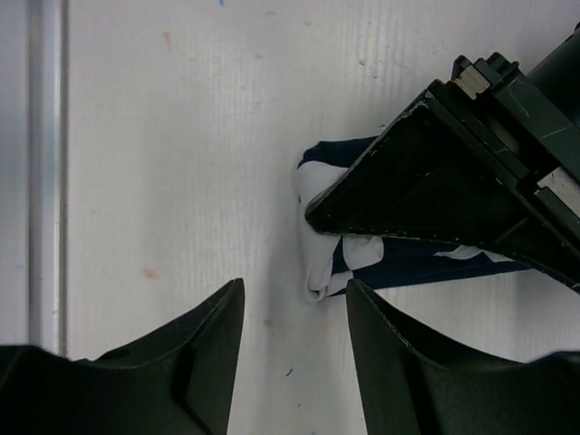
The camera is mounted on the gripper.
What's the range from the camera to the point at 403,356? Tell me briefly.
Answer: In this image, the depth of the point at 403,356 is roughly 7.8 cm.
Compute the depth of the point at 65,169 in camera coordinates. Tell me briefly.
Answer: Looking through the camera, the point at 65,169 is about 19.9 cm away.
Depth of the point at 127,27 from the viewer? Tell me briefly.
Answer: In camera coordinates, the point at 127,27 has a depth of 19.7 cm.
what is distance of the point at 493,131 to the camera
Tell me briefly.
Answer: From where the picture was taken, the point at 493,131 is about 12.6 cm away.
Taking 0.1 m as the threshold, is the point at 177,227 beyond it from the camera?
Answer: Yes
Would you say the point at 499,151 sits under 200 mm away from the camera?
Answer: Yes
